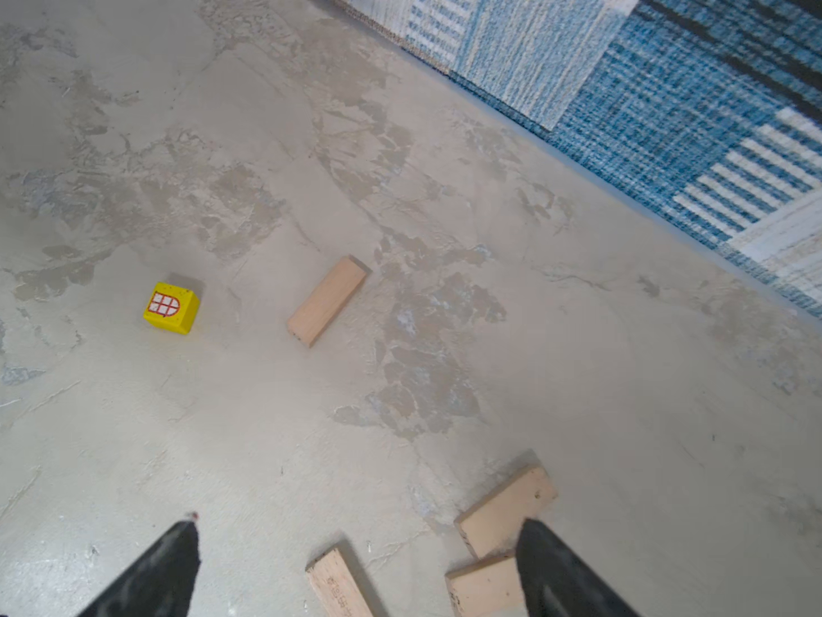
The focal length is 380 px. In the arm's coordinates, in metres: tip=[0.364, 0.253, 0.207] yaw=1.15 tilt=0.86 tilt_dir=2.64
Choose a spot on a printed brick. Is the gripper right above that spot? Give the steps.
Printed brick: at (351, 613)
Spot straight below the gripper: (328, 517)
Error right in the picture ≈ 0.016 m
Error up in the picture ≈ -0.052 m
Picture right, in the arm's axes = (cos(yaw), sin(yaw)) = (cos(1.15), sin(1.15)) = (0.408, 0.913)
Picture up, in the arm's axes = (-sin(yaw), cos(yaw)) = (-0.913, 0.408)
Move = error right * picture right + error up * picture up = 0.016 * (0.408, 0.913) + (-0.052) * (-0.913, 0.408) = (0.054, -0.007) m
Goal = tip + move = (0.364, 0.253) + (0.054, -0.007) = (0.418, 0.246) m
Length of the move = sqrt(0.054^2 + (-0.007)^2) = 0.054 m
Lined up (within 0.02 m)? 0.054 >= 0.02, so no
